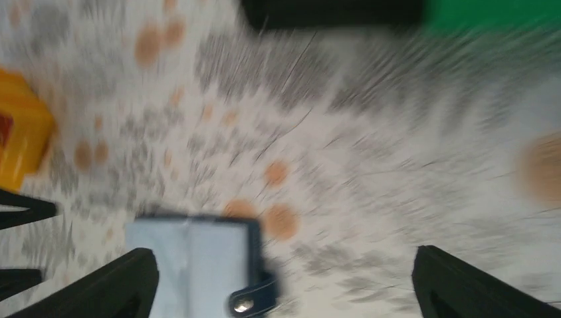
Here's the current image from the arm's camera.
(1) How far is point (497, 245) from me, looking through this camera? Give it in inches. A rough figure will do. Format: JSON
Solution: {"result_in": 6}
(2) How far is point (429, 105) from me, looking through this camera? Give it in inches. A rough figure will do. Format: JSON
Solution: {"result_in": 7}
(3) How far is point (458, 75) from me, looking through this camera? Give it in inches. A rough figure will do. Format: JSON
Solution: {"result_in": 7}
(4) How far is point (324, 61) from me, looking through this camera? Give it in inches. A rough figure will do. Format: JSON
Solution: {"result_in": 8}
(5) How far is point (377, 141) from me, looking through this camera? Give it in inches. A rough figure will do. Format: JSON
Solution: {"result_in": 8}
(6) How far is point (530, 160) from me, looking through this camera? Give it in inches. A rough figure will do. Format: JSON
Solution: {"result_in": 6}
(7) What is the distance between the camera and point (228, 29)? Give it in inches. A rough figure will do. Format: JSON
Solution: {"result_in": 10}
